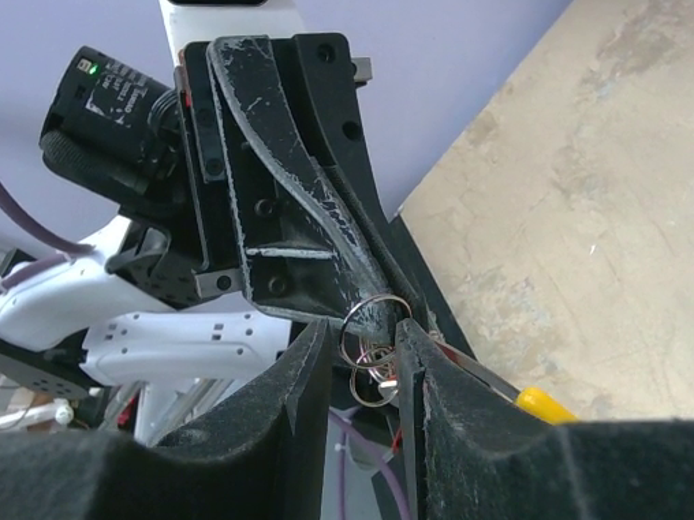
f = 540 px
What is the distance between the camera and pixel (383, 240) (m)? 0.166 meters
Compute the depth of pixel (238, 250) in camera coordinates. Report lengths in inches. 8.4 inches
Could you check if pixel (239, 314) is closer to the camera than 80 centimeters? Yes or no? yes
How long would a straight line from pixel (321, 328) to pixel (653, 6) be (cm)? 54.4 centimeters
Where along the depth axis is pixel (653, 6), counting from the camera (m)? 0.502 meters
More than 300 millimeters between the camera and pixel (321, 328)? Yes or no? no
